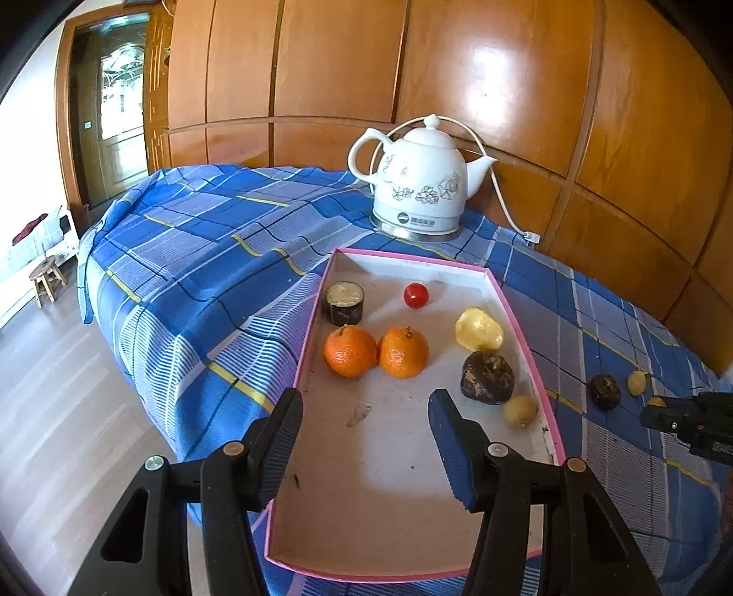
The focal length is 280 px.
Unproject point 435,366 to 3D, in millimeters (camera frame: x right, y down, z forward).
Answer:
(61, 40, 236)

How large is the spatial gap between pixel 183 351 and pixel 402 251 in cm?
29.9

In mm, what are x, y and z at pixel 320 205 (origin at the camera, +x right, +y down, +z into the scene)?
(-75, -198, 457)

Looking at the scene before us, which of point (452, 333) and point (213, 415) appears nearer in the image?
point (213, 415)

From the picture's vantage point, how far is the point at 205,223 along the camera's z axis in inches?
16.70

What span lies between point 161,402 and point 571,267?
71.0 cm

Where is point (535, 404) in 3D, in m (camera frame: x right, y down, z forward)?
(0.137, 0.068, 0.188)

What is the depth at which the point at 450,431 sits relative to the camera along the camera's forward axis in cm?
8.8

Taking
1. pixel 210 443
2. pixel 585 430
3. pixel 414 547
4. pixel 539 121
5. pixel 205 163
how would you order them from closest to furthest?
pixel 414 547 → pixel 210 443 → pixel 585 430 → pixel 539 121 → pixel 205 163

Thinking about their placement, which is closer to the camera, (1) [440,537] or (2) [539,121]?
(1) [440,537]

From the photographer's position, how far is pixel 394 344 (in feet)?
0.681

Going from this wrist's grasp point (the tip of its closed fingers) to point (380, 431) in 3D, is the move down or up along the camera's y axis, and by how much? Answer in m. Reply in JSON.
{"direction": "down", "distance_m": 0.043}

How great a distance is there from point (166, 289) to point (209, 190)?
1.469 feet

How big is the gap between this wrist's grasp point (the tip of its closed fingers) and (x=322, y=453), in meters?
0.072

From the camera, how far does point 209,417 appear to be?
18.6cm

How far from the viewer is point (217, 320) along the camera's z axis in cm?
23.4

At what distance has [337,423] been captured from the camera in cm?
18.8

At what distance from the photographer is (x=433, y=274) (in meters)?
0.327

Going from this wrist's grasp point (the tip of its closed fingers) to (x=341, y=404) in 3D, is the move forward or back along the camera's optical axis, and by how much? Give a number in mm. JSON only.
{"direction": "forward", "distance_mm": 70}

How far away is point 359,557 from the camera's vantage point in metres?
0.121

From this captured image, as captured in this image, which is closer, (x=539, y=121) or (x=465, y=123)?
(x=539, y=121)

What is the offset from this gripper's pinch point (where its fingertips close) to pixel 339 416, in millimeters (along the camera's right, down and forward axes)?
(-17, 34, 62)

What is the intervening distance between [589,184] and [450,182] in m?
0.316

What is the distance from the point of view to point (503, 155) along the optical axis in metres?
0.439

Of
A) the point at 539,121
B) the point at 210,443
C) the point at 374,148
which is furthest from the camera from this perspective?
the point at 374,148

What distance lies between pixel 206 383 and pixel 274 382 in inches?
2.60

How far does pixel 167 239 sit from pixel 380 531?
1.617 feet
